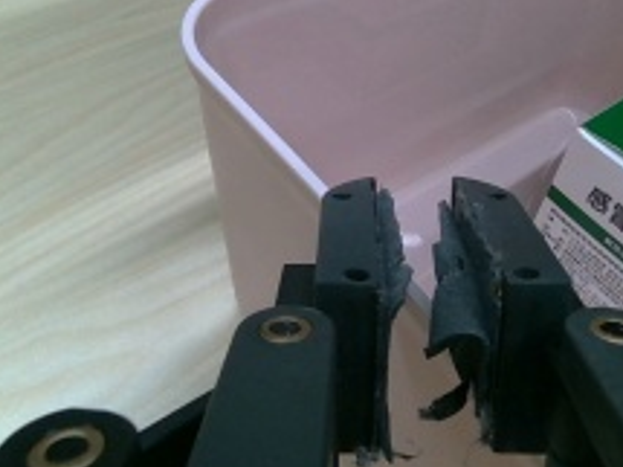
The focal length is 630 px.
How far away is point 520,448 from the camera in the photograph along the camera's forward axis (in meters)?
0.080

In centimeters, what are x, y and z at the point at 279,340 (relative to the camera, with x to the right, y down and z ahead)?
(-0.3, 1.2, 7.0)

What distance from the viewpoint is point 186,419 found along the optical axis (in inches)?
2.83

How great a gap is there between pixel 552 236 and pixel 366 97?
0.087 m

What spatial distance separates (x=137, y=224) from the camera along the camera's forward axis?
27.4 cm

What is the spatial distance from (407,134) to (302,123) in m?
0.058

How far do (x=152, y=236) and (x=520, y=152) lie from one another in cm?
16.9

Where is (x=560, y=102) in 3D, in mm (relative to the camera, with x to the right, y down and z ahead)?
(122, -64, 295)

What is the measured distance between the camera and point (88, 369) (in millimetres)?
236

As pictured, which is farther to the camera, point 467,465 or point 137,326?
point 137,326

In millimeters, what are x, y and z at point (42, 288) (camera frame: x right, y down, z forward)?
(-104, 21, 255)

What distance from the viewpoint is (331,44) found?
0.190 meters

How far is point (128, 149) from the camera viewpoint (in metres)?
0.299

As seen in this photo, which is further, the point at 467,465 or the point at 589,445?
the point at 467,465

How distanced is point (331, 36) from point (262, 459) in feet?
0.508

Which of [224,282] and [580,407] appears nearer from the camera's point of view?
[580,407]

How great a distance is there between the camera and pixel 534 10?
241mm

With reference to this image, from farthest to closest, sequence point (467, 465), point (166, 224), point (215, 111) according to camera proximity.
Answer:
1. point (166, 224)
2. point (215, 111)
3. point (467, 465)

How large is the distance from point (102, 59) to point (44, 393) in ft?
0.600

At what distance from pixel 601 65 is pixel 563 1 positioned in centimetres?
5.0

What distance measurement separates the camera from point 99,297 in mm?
253

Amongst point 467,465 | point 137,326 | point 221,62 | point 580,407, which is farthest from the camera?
point 137,326

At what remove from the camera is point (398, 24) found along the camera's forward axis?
202mm
